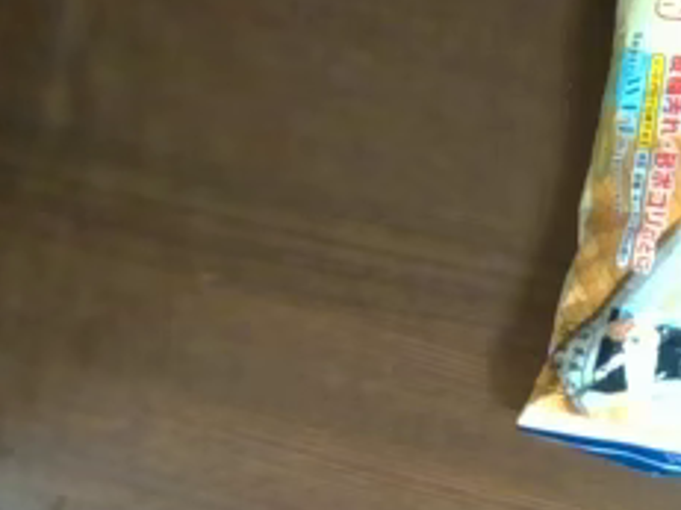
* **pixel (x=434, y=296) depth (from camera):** 0.38 meters.
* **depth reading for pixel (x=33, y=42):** 0.41 meters.
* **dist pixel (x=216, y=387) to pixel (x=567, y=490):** 0.14 meters.
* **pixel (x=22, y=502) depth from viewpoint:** 0.39 meters.
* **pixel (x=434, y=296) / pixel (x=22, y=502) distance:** 0.18 meters.
